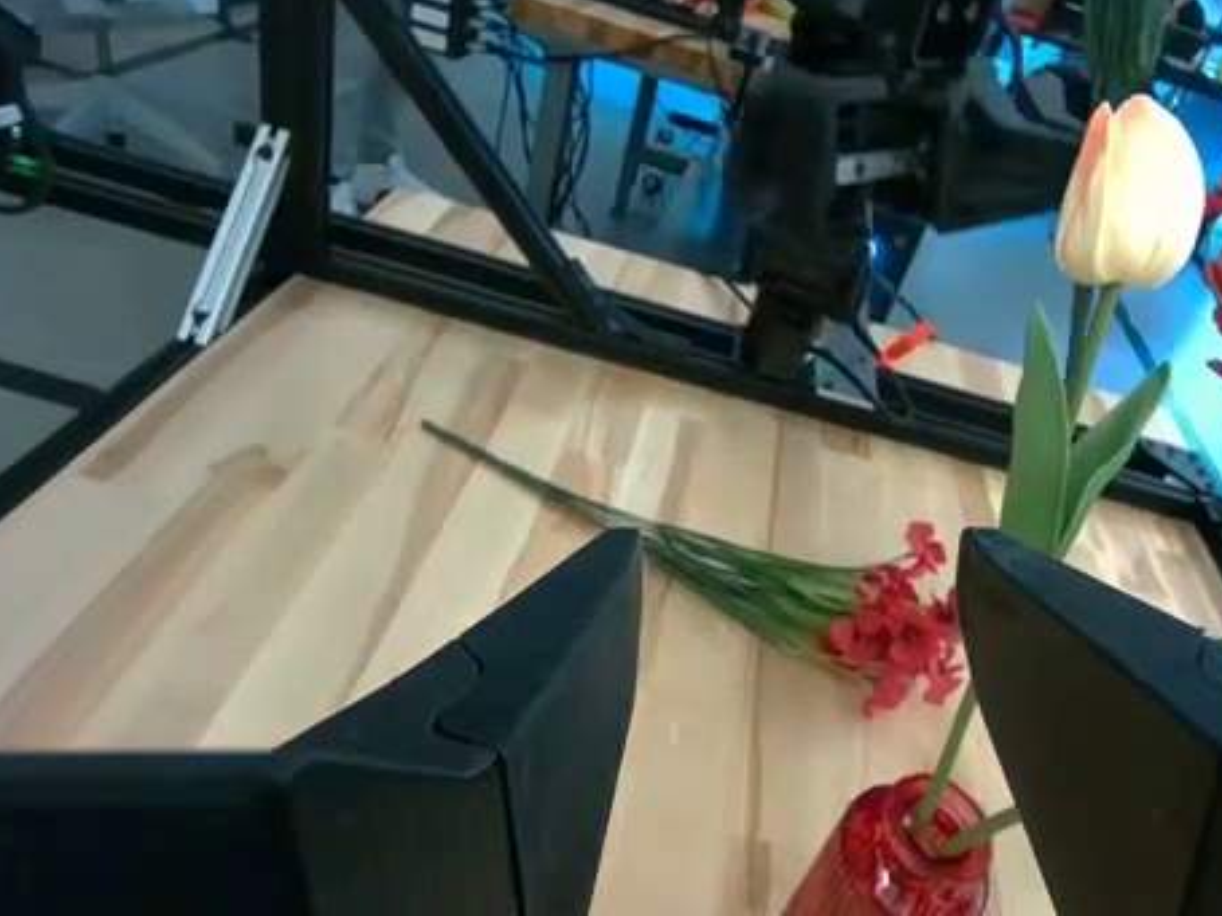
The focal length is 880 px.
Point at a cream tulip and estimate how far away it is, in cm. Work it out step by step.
Pixel: (1134, 189)
Edge pixels: (1114, 283), (1158, 106)
Size in the image = sqrt((1158 - 1114)**2 + (283 - 106)**2) = 182 px
Physical size ~ 4.4 cm
Distance from the camera = focal length * physical size / size in the image = 880 * 4.4 / 182 = 21.3 cm
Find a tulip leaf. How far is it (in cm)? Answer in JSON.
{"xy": [1032, 503], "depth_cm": 23.6}
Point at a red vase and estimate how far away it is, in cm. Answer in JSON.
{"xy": [879, 874], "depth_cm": 26.7}
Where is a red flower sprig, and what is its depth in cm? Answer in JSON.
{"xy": [890, 643], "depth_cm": 45.6}
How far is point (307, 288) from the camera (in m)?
0.63
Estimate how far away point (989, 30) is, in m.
0.37
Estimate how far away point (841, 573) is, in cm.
52.4
